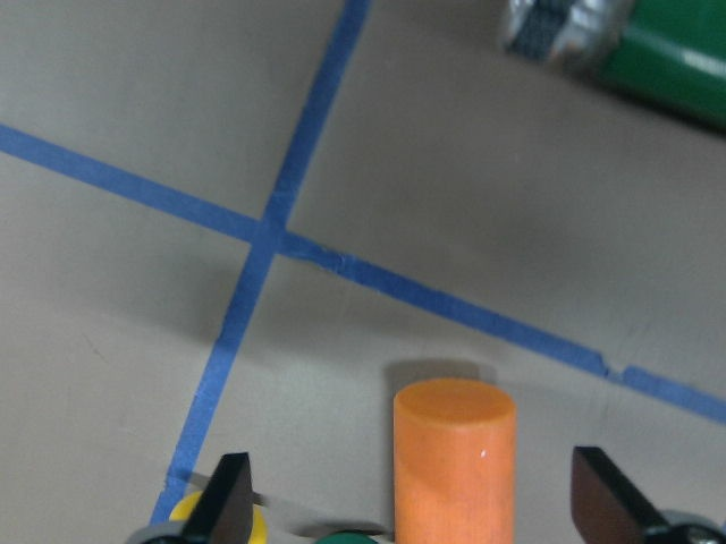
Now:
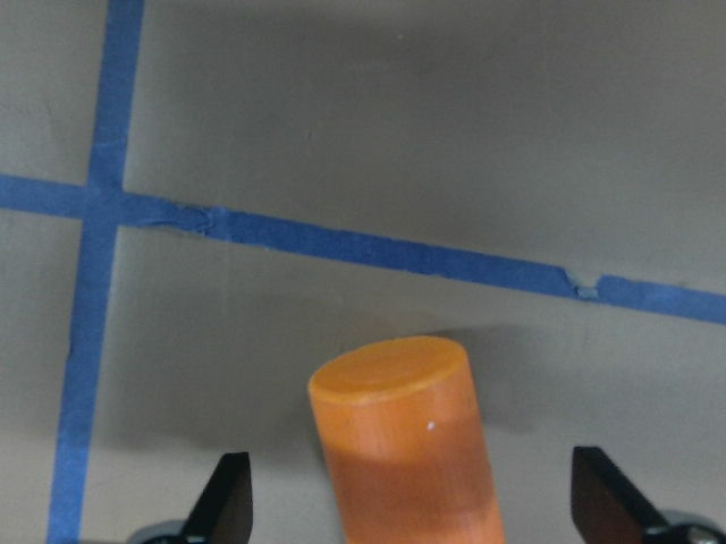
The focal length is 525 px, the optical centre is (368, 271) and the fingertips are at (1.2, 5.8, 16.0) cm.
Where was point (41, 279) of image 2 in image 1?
[213, 278]
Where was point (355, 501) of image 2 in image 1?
[414, 493]
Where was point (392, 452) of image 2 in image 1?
[450, 466]
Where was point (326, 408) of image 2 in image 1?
[405, 419]
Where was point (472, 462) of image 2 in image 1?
[505, 485]
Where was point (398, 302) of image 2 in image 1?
[467, 351]
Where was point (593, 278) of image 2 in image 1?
[623, 366]
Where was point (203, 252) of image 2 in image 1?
[332, 284]
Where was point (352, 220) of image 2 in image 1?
[446, 285]
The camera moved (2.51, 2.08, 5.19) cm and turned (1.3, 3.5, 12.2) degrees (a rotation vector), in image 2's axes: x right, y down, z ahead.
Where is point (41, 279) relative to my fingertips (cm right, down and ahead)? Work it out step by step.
In image 1: (213, 278)
Lens distortion: small
Without the rotation = (213, 278) rotated by (-1.3, -3.5, -12.2) degrees = (184, 327)
Parallax in x = 184 − 41 = 143 px
Pixels from centre = 184 − 368 = -184 px
Depth = (focal length × move right − pixels from centre × move ahead) ÷ parallax = (525 × 2.51 − (-184) × 5.19) ÷ 143 = (1317.75 − (-954.96)) ÷ 143 = 2272.71 ÷ 143 = 15.9 cm
Right of the camera = (x − centre x) × depth ÷ focal length = (41 − 368) × 15.9 ÷ 525 = -9.9 cm
Down from the camera = (y − centre y) × depth ÷ focal length = (279 − 271) × 15.9 ÷ 525 = 0.2 cm
Offset = (right, down, depth) − fingertips = (-9.9, 0.2, 15.9) − (1.2, 5.8, 16.0) = (-11.1, -5.6, -0.1) cm
Is that point where the fingertips would close? no
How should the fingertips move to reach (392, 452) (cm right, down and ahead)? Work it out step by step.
In image 1: (450, 466)
Lens distortion: small
Without the rotation = (450, 466) rotated by (-1.3, -3.5, -12.2) degrees = (459, 459)
Parallax in x = 459 − 392 = 67 px
Pixels from centre = 459 − 368 = 91 px
Depth = (focal length × move right − pixels from centre × move ahead) ÷ parallax = (525 × 2.51 − 91 × 5.19) ÷ 67 = (1317.75 − 472.29) ÷ 67 = 845.46 ÷ 67 = 12.6 cm
Right of the camera = (x − centre x) × depth ÷ focal length = (392 − 368) × 12.6 ÷ 525 = 0.6 cm
Down from the camera = (y − centre y) × depth ÷ focal length = (452 − 271) × 12.6 ÷ 525 = 4.3 cm
Offset = (right, down, depth) − fingertips = (0.6, 4.3, 12.6) − (1.2, 5.8, 16.0) = (-0.6, -1.5, -3.4) cm
Is that point where the fingertips would close? maybe
